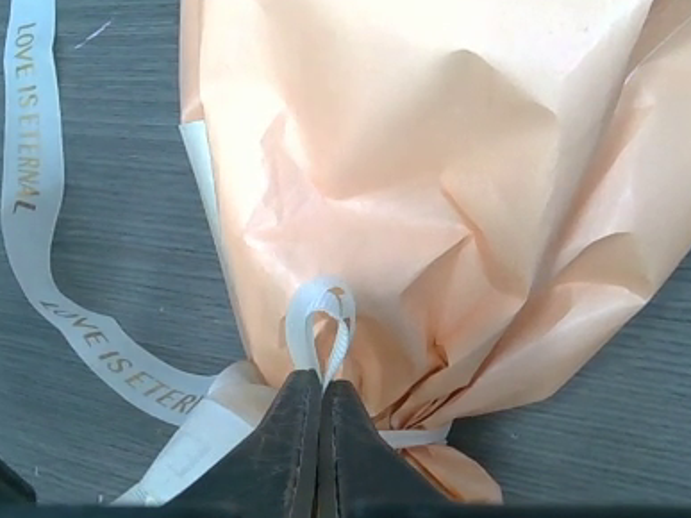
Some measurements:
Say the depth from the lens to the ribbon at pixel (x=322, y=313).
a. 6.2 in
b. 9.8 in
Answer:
a
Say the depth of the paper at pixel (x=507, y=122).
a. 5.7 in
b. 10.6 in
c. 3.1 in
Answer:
a
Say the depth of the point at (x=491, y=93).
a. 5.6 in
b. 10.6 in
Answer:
a
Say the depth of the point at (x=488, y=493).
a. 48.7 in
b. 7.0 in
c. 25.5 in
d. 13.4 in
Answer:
b
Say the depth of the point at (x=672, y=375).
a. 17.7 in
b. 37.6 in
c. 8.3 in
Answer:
c
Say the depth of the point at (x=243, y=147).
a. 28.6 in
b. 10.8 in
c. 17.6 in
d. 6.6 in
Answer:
d
